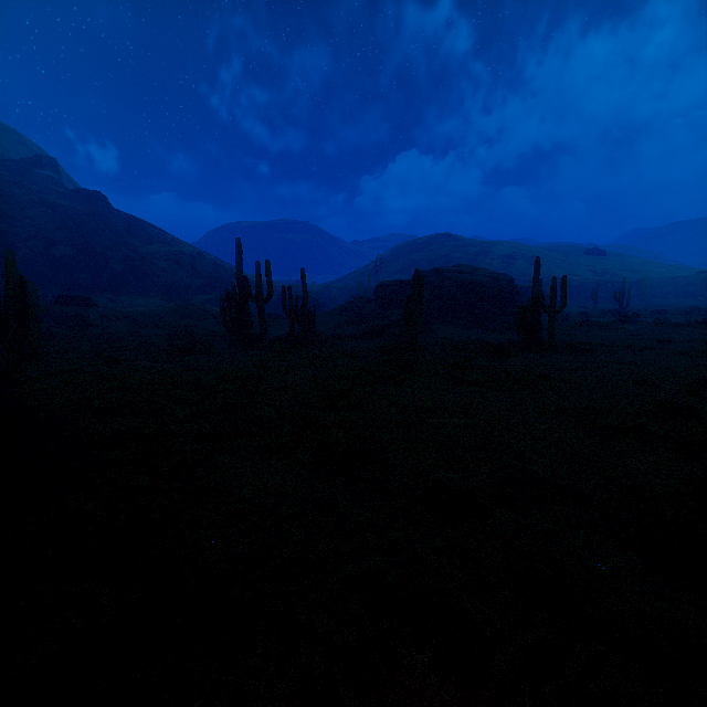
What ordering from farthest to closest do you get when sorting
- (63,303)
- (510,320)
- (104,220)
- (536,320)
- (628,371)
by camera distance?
(104,220) → (63,303) → (510,320) → (536,320) → (628,371)

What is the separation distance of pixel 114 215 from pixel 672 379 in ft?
206

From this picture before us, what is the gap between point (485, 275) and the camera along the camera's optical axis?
29.5 meters

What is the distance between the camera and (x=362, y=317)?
1105 inches

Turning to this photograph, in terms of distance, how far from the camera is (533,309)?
1540 centimetres

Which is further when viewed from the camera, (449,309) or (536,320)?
(449,309)

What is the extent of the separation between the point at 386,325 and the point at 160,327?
17.4m

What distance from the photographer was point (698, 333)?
60.8ft

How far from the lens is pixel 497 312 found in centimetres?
2673

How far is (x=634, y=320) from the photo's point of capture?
1054 inches

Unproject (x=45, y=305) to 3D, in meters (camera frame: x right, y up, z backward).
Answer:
(-20.93, 3.27, -24.05)

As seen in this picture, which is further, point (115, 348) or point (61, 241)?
point (61, 241)

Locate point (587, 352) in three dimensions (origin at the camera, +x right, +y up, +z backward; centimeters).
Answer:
(933, 2, -1412)

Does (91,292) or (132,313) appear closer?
(132,313)

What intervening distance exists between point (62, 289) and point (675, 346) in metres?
47.4

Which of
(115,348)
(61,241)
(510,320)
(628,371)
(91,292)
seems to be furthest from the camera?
(61,241)

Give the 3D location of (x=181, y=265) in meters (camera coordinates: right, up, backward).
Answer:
(-22.43, 11.47, -46.16)

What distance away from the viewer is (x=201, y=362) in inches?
533

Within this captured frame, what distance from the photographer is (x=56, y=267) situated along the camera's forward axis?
3703 centimetres

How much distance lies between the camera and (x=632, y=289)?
206 feet

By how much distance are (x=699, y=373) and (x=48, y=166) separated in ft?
256

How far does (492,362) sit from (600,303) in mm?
60473

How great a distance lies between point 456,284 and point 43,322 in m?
28.1
